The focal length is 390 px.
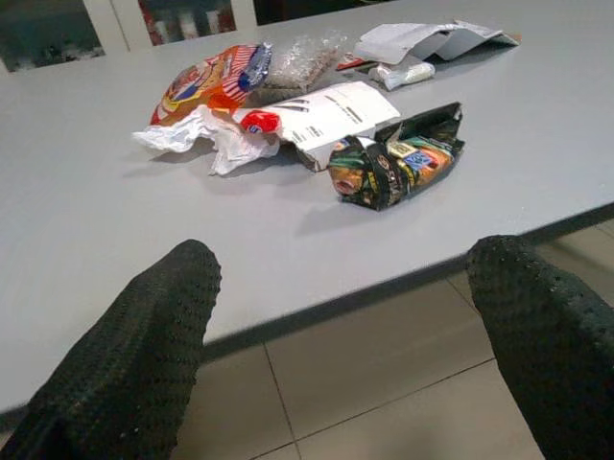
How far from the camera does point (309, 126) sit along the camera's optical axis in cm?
31.6

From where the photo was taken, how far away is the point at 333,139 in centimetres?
30.9

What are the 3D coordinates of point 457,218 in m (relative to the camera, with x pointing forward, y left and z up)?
(0.250, -0.094, 0.007)

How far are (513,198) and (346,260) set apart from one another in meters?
0.124

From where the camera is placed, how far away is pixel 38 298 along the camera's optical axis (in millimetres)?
230

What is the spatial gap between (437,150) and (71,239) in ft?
0.866

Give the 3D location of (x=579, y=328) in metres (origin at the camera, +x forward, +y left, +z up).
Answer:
(0.062, -0.043, -0.016)

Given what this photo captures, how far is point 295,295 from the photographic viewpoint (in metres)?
0.213

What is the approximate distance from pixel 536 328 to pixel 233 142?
10.95 inches

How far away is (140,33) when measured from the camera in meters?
1.009

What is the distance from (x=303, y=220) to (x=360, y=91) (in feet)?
0.525

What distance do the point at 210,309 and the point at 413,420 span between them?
883 mm

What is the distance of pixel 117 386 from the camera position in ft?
0.186

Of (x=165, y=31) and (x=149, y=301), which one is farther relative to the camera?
(x=165, y=31)

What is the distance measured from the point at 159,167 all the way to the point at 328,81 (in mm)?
232

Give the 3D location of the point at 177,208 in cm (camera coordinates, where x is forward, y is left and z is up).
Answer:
(29.0, 9.7, 1.6)

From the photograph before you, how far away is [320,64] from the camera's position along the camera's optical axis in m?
0.426

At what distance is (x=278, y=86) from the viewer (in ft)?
1.320

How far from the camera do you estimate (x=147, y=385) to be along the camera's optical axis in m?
0.063

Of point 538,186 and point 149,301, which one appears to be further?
point 538,186

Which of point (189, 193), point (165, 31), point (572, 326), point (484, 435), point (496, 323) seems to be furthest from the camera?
point (165, 31)

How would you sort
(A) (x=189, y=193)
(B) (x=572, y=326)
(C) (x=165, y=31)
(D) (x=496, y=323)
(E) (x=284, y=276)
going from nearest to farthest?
(B) (x=572, y=326)
(D) (x=496, y=323)
(E) (x=284, y=276)
(A) (x=189, y=193)
(C) (x=165, y=31)
